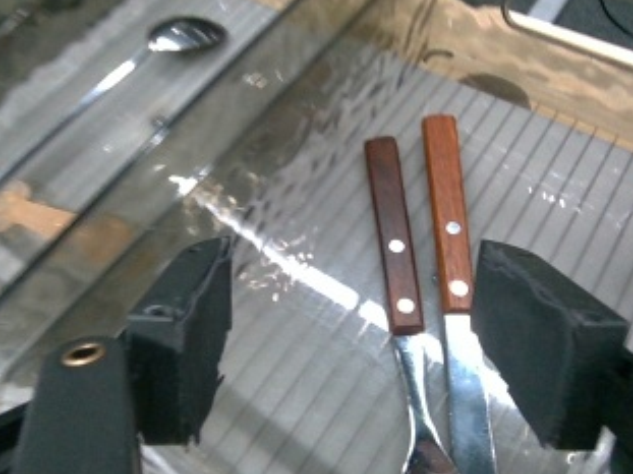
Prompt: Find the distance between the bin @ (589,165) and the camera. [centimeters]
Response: 21.6

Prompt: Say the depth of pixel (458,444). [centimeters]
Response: 16.6

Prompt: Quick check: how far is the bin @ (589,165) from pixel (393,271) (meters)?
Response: 0.114

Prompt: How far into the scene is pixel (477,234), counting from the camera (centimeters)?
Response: 20.4

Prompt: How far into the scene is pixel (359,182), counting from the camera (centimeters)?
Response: 21.9

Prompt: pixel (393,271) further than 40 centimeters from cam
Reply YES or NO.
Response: NO

